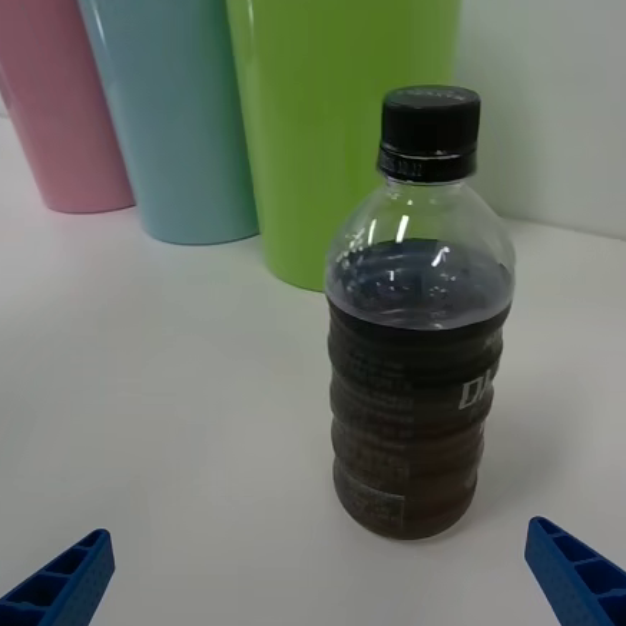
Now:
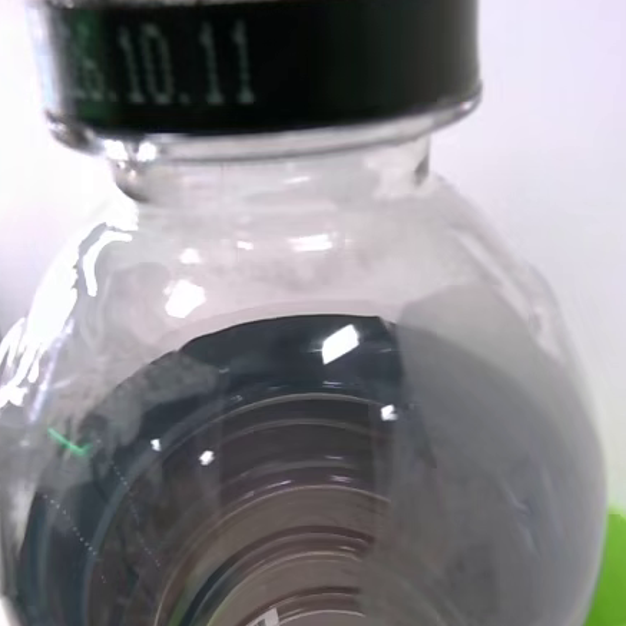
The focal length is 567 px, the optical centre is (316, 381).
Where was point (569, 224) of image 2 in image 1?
out of view
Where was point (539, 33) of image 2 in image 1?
out of view
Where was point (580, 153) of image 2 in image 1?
out of view
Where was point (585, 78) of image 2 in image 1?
out of view
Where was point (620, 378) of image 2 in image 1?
out of view
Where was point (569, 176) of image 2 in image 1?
out of view
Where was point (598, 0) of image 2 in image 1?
out of view
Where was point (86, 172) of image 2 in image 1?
out of view
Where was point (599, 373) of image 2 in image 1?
out of view
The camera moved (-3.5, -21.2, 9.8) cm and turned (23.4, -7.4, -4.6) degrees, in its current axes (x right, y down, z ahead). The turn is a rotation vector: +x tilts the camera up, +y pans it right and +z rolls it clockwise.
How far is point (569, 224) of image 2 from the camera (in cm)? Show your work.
Match in image 1: out of view, so can't triangulate
Depth by eye ≈ 43.0 cm
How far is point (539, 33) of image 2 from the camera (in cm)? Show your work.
Match in image 1: out of view, so can't triangulate
Depth by eye ≈ 39.7 cm
